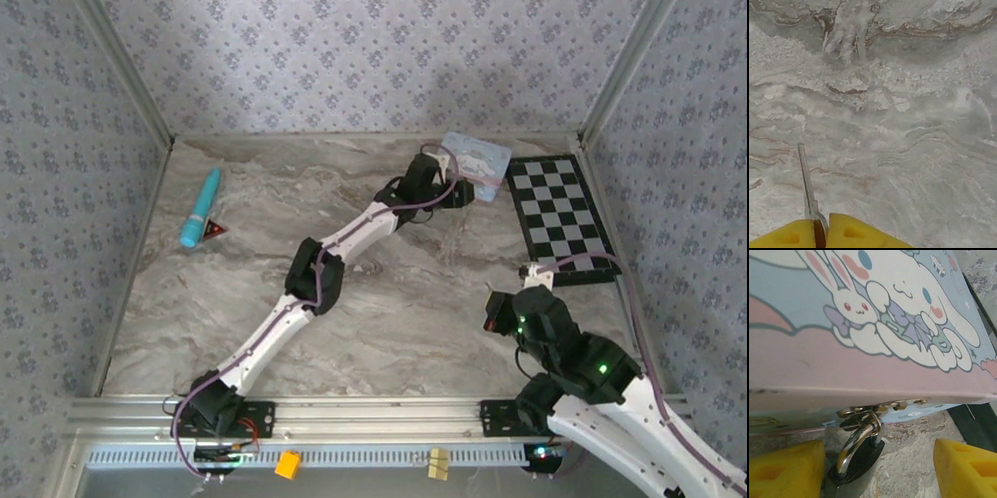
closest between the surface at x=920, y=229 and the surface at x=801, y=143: The surface at x=920, y=229.
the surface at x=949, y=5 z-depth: 31.3 cm.
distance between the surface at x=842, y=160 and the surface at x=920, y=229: 7.9 cm.
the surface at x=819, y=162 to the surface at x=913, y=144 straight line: 7.9 cm.
